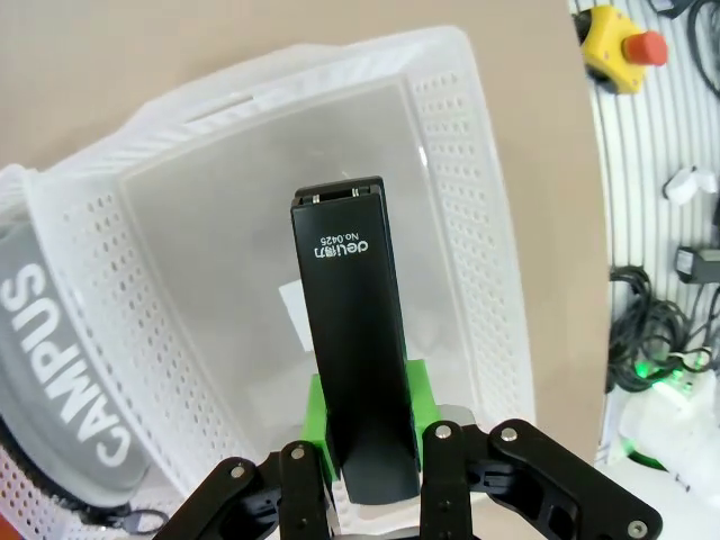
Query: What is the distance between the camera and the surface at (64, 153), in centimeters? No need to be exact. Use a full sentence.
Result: The z-distance from the camera to the surface at (64, 153) is 21 centimeters.
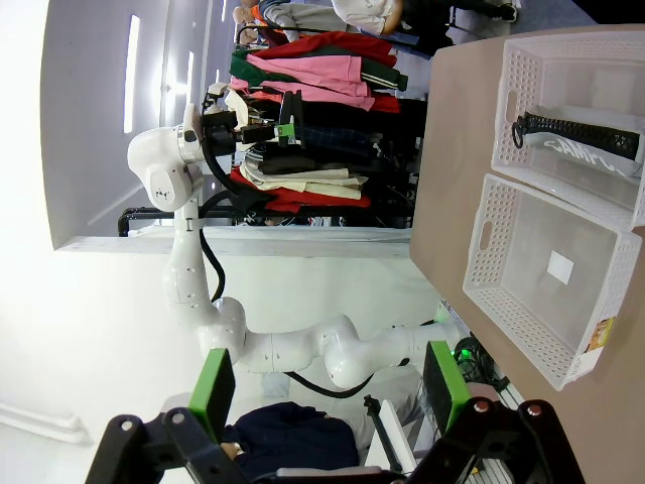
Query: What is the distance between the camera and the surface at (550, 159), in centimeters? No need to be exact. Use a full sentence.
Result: The z-distance from the camera to the surface at (550, 159) is 48 centimeters.
